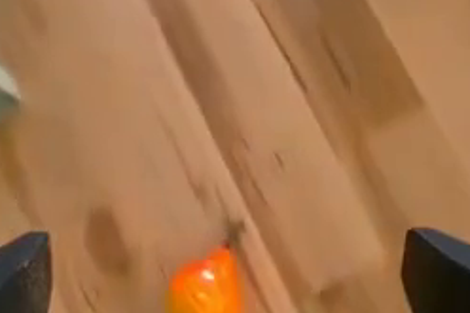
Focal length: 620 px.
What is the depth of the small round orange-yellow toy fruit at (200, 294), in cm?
24.8
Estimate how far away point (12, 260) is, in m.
0.09
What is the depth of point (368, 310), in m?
0.25
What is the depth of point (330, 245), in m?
0.26
